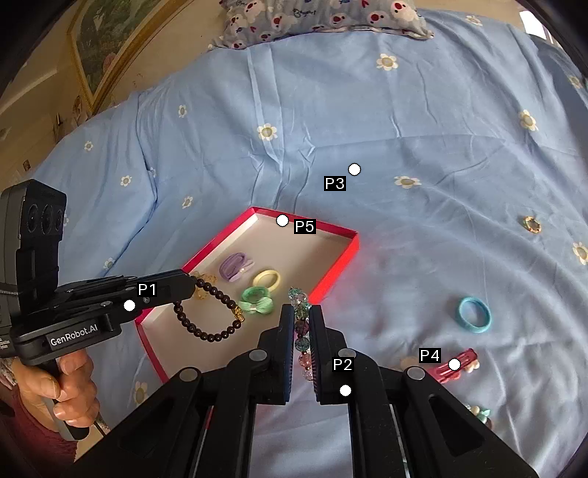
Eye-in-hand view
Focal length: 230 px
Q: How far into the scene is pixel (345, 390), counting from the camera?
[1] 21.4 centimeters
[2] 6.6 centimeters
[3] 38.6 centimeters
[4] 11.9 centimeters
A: 2
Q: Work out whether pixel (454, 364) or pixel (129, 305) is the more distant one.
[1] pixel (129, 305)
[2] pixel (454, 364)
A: 2
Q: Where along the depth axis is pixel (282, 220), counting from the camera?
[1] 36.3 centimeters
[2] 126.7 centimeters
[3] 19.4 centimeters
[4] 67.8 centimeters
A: 1
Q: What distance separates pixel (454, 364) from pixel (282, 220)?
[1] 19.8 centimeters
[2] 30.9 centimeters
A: 2
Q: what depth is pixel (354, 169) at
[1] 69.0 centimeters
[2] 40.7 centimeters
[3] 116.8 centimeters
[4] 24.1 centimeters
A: 2
